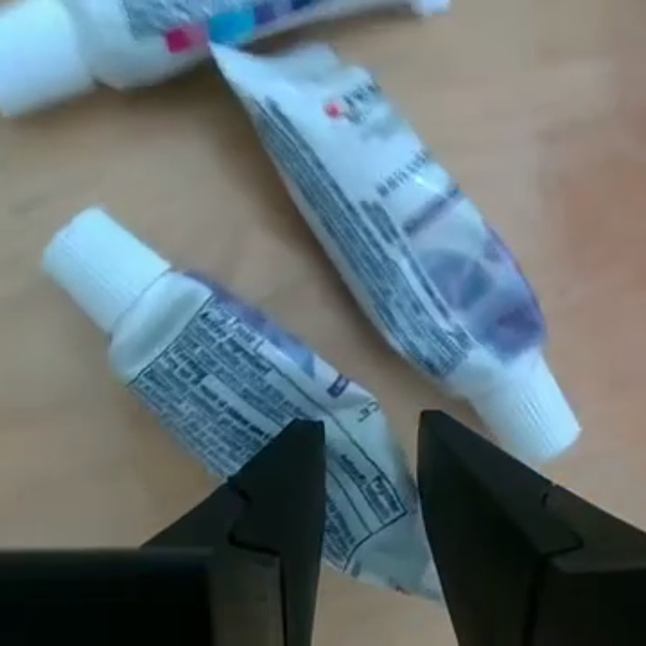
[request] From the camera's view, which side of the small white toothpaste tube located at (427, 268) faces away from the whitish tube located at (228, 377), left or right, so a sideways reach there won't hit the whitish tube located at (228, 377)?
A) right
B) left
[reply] A)
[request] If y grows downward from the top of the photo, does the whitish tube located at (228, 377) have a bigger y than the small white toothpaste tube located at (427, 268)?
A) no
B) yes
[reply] B)
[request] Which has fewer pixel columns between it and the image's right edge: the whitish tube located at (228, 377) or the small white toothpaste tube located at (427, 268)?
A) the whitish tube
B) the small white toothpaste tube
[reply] B)
